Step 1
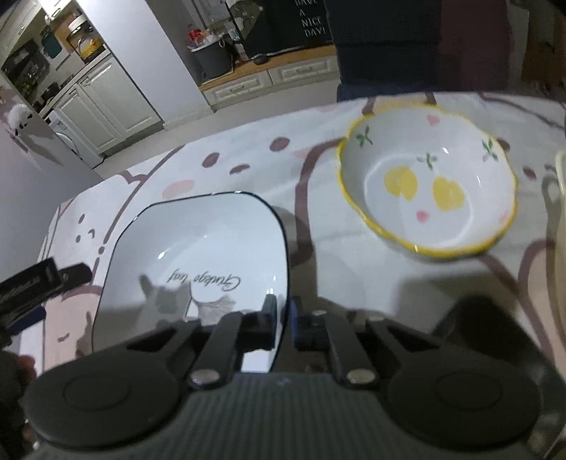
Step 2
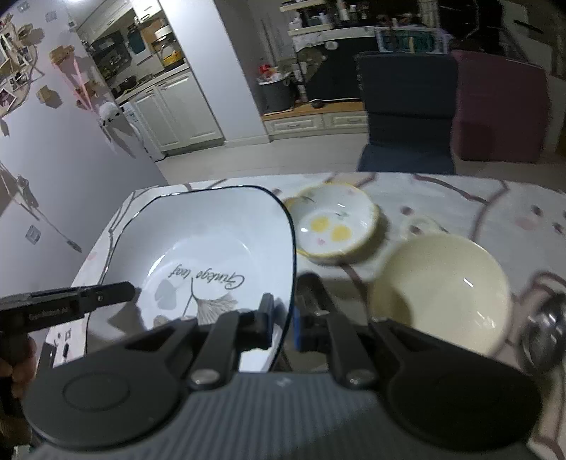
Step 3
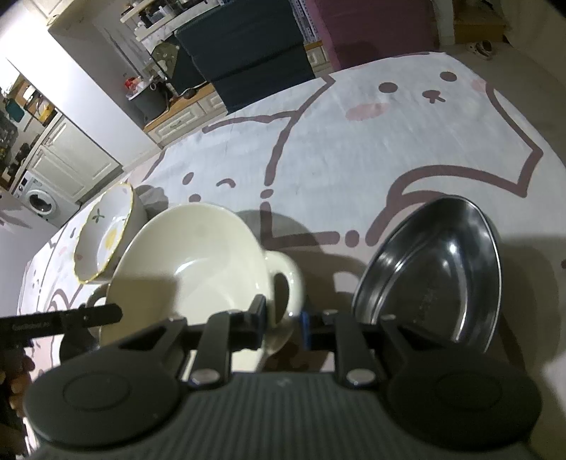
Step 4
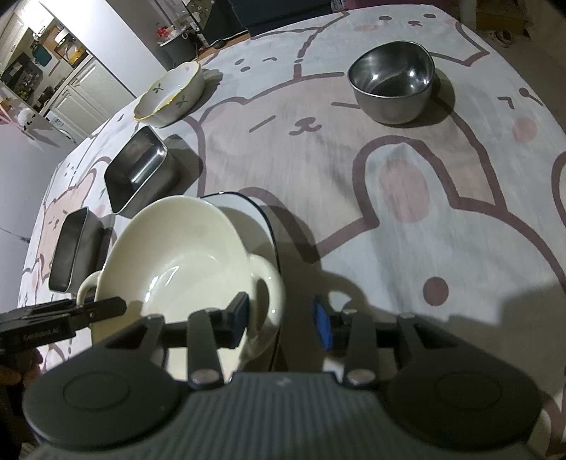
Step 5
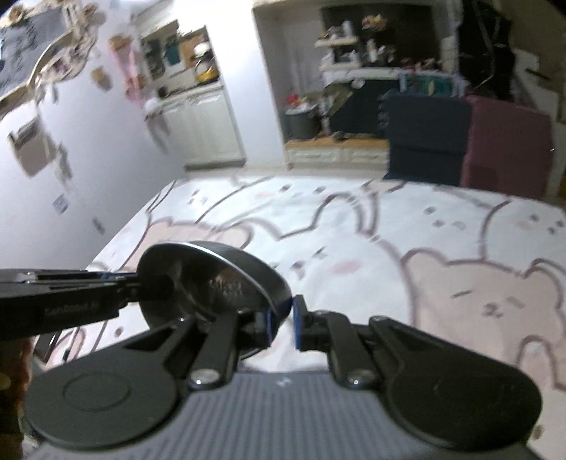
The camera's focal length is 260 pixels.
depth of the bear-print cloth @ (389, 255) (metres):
0.415
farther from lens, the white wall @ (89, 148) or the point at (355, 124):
point at (355, 124)
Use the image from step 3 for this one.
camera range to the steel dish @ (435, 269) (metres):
0.161
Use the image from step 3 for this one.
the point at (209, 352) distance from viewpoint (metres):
0.067
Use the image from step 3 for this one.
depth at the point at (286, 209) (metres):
0.238
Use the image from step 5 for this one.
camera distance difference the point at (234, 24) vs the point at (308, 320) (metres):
1.462
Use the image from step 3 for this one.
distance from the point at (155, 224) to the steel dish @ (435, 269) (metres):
0.223
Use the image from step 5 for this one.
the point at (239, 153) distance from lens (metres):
2.528
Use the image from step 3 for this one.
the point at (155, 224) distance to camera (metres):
0.207
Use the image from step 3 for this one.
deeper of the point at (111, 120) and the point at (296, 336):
point at (111, 120)
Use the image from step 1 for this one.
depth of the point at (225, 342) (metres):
0.074
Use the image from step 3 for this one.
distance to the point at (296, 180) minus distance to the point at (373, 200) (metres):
0.041
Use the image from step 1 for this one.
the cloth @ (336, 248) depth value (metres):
0.255
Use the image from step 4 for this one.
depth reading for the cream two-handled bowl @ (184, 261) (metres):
0.213
